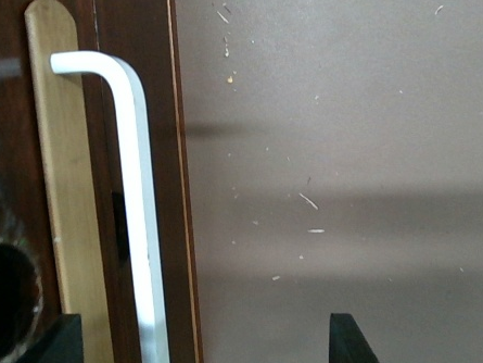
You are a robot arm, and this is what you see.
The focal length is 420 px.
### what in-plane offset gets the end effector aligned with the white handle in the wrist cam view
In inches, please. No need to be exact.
Left by 1 inch, up by 4 inches

